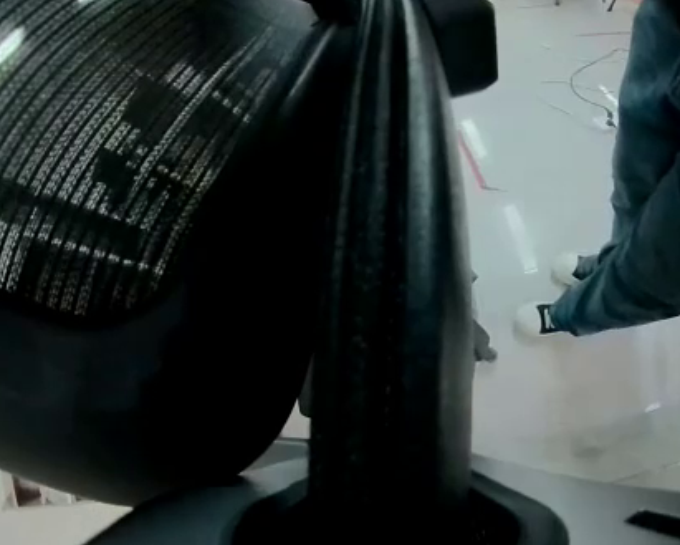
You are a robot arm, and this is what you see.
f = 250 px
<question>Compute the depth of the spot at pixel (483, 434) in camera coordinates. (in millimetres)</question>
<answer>From where the picture was taken, the spot at pixel (483, 434) is about 719 mm away.</answer>
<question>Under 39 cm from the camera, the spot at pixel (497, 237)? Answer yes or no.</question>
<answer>no</answer>
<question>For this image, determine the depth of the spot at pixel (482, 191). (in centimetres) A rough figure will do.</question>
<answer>Along the camera's viewing axis, the spot at pixel (482, 191) is 107 cm out.</answer>
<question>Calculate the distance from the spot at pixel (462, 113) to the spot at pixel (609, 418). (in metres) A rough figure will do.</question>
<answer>Taking depth into account, the spot at pixel (462, 113) and the spot at pixel (609, 418) are 1.71 m apart.</answer>
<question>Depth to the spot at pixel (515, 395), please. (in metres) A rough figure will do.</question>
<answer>In camera coordinates, the spot at pixel (515, 395) has a depth of 0.71 m.</answer>
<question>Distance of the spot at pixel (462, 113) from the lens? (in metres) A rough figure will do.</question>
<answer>The camera sees the spot at pixel (462, 113) at a depth of 1.30 m.</answer>
